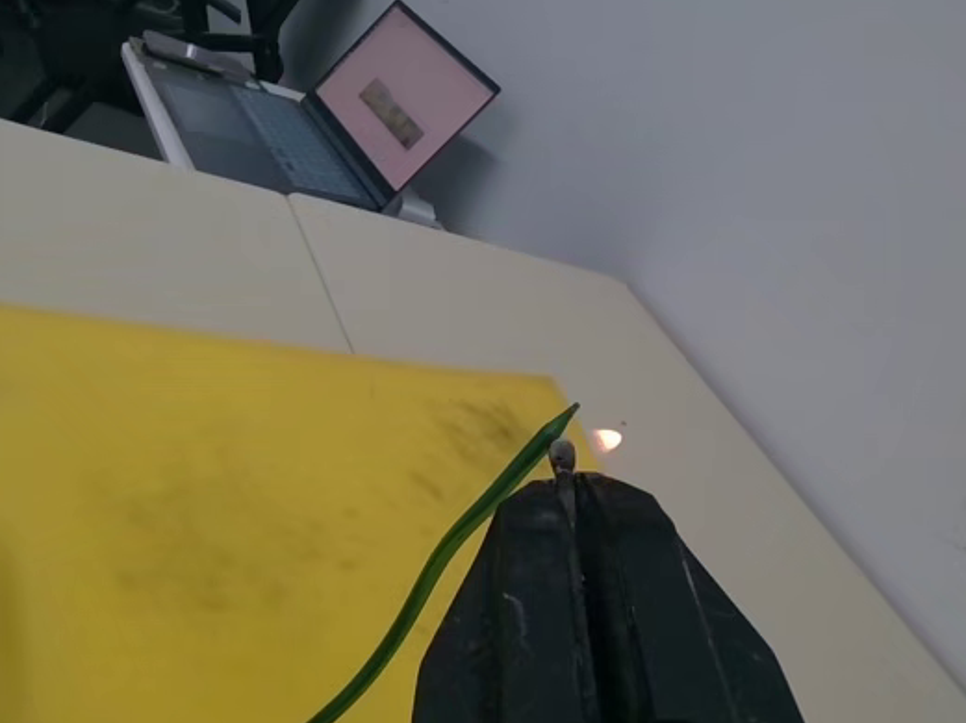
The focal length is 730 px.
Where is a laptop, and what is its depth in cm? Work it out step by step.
Position in the image: (403, 93)
Edges: (186, 148), (494, 83)
Size in the image = sqrt((494 - 186)**2 + (148 - 83)**2) = 315 px
Real size ~ 38.2 cm
Depth = focal length * real size / size in the image = 730 * 38.2 / 315 = 88.5 cm
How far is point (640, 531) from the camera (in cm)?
7.7
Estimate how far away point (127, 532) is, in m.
0.27
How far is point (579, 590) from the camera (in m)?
0.07
